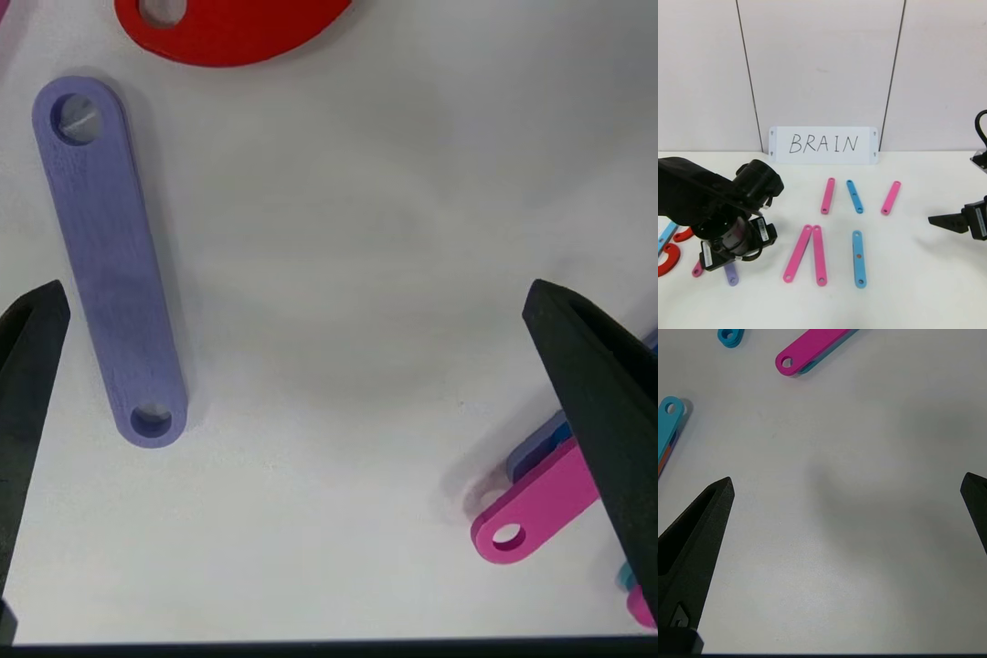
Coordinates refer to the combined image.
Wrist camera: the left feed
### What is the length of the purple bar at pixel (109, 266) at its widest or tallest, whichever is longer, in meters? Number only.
0.087

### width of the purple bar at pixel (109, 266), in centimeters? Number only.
1.9

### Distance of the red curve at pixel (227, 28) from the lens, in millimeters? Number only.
116

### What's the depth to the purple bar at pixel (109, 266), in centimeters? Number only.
13.1

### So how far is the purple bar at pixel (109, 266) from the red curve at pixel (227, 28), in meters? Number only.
0.055

